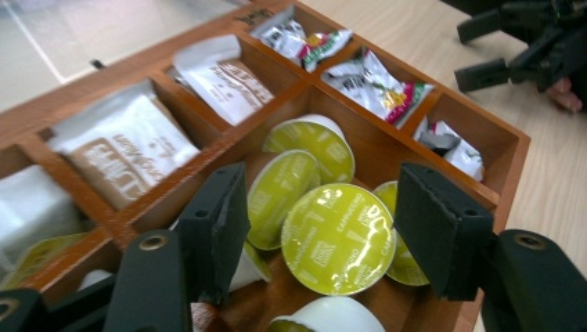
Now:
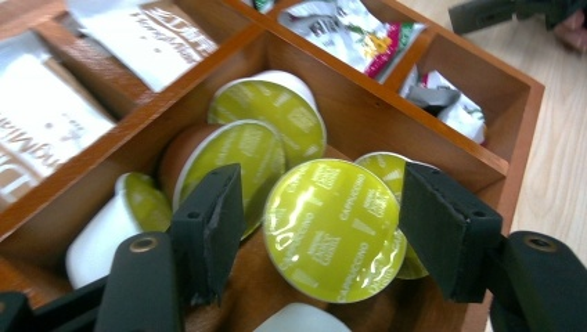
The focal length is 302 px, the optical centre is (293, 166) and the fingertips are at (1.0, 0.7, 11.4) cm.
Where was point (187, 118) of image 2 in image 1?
[248, 147]
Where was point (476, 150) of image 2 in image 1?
[474, 183]
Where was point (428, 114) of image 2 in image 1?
[435, 154]
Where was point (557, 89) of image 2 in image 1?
[550, 142]
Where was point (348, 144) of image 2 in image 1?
[370, 176]
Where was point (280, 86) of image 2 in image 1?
[321, 126]
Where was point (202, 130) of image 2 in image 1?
[263, 156]
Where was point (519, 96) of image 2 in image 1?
[511, 144]
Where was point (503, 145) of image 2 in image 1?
[496, 183]
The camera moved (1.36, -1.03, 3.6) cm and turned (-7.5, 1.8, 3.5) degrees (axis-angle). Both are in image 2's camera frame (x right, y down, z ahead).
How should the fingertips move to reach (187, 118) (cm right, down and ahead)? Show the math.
Same point in image 1: (248, 147)
Lens distortion: small
Without the rotation = (248, 147) rotated by (7.5, -1.8, -3.5) degrees = (235, 110)
Disparity in x = 235 - 187 = 48 px
Pixels from centre = 235 - 293 = -58 px
Depth = (focal length * move right - pixels from centre * move ahead) / disparity = (302 * 1.36 - (-58) * 3.6) / 48 = (410.72 - (-208.8)) / 48 = 619.52 / 48 = 12.9 cm
Right of the camera = (x - centre x) * depth / focal length = (187 - 293) * 12.9 / 302 = -4.5 cm
Down from the camera = (y - centre y) * depth / focal length = (118 - 166) * 12.9 / 302 = -2.1 cm
Offset = (right, down, depth) - fingertips = (-4.5, -2.1, 12.9) - (1.0, 0.7, 11.4) = (-5.5, -2.8, 1.5) cm
Between the fingers? no
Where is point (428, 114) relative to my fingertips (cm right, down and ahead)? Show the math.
Same point in image 1: (435, 154)
Lens distortion: small
Without the rotation = (435, 154) rotated by (7.5, -1.8, -3.5) degrees = (423, 106)
Disparity in y = 106 - 114 = -8 px, too small to triangulate
Depth ~ 12.9 cm
Right of the camera = (x - centre x) * depth / focal length = (428 - 293) * 12.9 / 302 = 5.8 cm
Down from the camera = (y - centre y) * depth / focal length = (114 - 166) * 12.9 / 302 = -2.2 cm
Offset = (right, down, depth) - fingertips = (5.8, -2.2, 12.9) - (1.0, 0.7, 11.4) = (4.8, -2.9, 1.5) cm
Between the fingers? no
